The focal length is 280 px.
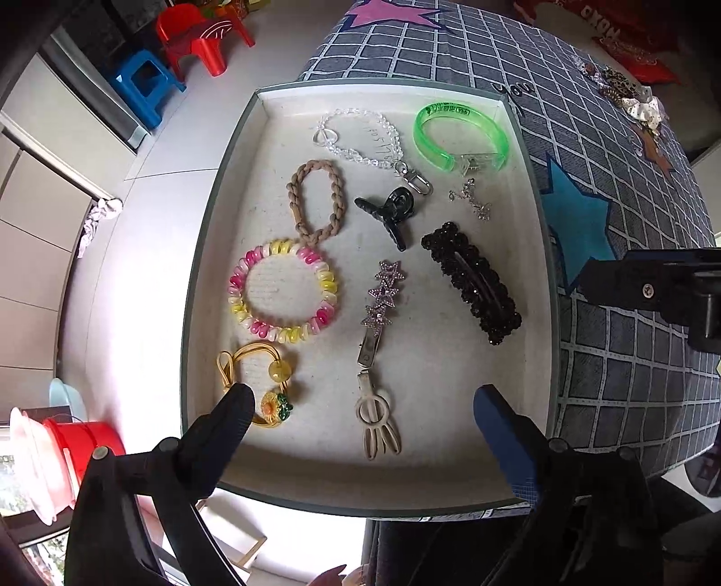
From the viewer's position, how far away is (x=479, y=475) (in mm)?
139

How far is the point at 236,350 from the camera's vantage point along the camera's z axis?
0.162 meters

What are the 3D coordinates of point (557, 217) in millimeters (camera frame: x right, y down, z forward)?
(156, -73, 175)

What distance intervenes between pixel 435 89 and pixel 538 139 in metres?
0.111

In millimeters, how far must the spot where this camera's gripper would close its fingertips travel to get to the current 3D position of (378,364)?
28

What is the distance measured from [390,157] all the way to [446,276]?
3.78 inches

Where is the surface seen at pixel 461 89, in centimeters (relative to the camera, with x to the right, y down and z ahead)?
(7.8, -17.5, 16.1)

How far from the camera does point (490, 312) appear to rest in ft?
0.497

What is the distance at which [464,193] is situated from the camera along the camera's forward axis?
17.4 cm

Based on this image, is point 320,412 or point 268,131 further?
point 268,131

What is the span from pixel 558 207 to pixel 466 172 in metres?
0.086

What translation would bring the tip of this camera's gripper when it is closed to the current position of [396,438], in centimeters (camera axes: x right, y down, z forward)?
(1.9, 4.1, 1.8)

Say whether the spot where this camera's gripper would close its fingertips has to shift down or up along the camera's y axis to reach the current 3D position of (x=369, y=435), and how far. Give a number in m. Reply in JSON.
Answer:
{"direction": "down", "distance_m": 0.040}

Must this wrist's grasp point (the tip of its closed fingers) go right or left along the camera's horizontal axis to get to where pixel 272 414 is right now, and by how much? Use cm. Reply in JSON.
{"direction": "left", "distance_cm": 5.2}

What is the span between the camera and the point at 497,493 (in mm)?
120

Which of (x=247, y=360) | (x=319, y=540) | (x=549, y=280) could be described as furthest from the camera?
(x=319, y=540)

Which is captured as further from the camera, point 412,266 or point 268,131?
point 268,131

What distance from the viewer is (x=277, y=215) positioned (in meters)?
0.176

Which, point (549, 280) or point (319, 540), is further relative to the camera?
point (319, 540)

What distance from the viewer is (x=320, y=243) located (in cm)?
17.0

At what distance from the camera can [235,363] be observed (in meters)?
0.159

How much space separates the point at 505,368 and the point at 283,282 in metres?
0.148

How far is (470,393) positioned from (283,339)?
114 mm

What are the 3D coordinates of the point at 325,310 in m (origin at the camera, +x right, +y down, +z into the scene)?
(-0.022, 0.001, 0.157)

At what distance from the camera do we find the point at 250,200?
18.1cm

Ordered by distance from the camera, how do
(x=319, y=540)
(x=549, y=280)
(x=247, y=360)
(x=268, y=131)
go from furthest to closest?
(x=319, y=540), (x=268, y=131), (x=247, y=360), (x=549, y=280)

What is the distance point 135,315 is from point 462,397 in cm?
106.5
